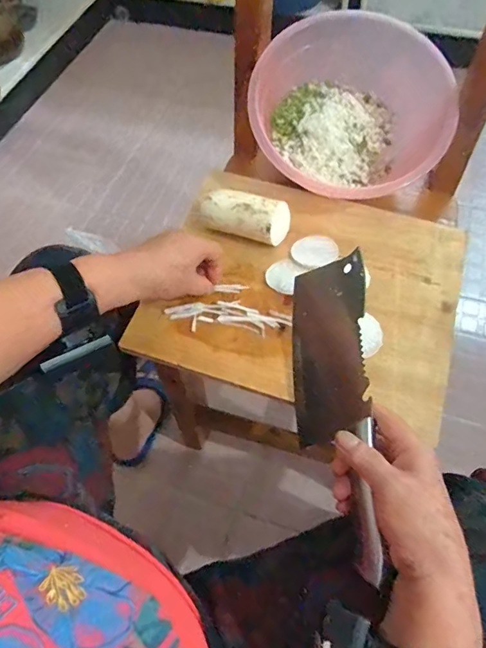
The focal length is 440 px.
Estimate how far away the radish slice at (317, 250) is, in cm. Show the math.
Edges: (289, 252), (339, 252)
Physical size ~ 6.3 cm
Size in pixels = 339 - 289 = 50 px
Distance = focal length * physical size / size in pixels = 440 * 6.3 / 50 = 55.4 cm
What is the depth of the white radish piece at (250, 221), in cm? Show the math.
Edges: (199, 203), (290, 227)
Physical size ~ 11.7 cm
Size in pixels = sqrt((290 - 199)**2 + (227 - 203)**2) = 94 px
Distance = focal length * physical size / size in pixels = 440 * 11.7 / 94 = 54.8 cm
